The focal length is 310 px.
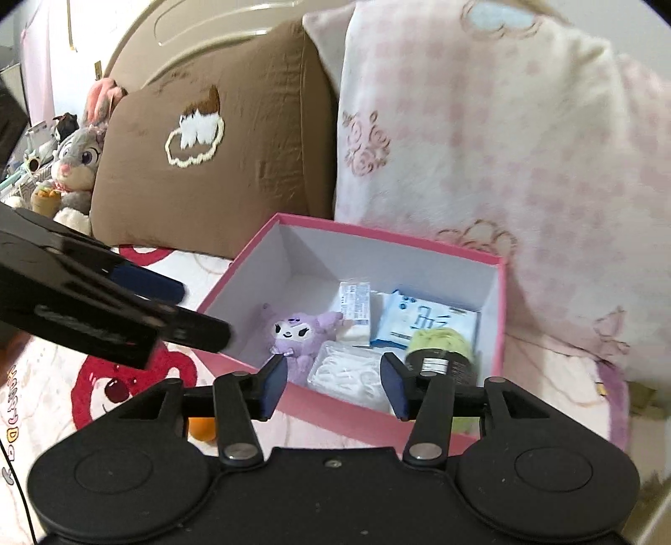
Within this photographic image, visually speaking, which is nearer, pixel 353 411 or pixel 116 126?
pixel 353 411

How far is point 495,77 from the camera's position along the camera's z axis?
20.6cm

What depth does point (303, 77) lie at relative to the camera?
312mm

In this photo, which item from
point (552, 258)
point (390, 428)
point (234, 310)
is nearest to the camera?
point (390, 428)

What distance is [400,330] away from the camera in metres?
0.361

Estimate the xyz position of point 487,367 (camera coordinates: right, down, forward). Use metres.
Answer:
(0.139, 0.065, 0.251)

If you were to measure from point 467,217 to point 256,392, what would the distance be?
0.296 metres

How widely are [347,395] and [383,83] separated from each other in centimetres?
32.4

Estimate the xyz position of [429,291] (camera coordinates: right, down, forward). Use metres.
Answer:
(0.123, -0.005, 0.383)

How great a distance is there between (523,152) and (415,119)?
11.2 cm

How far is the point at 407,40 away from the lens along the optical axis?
0.724 ft

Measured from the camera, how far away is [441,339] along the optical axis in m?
0.289

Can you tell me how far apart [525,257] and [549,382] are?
15.4 centimetres

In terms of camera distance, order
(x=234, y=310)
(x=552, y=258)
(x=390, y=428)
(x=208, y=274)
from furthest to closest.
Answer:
(x=208, y=274) → (x=234, y=310) → (x=552, y=258) → (x=390, y=428)

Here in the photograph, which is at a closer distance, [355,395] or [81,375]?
[355,395]

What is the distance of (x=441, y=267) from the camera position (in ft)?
1.141

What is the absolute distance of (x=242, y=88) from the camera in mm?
330

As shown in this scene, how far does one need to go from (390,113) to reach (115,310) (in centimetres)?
29.6

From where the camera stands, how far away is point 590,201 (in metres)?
0.221

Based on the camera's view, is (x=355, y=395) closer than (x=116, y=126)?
Yes

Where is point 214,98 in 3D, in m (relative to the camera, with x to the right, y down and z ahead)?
(-0.163, -0.275, 0.352)

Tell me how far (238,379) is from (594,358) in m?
0.428

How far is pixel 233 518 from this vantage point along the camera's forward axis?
0.132 feet
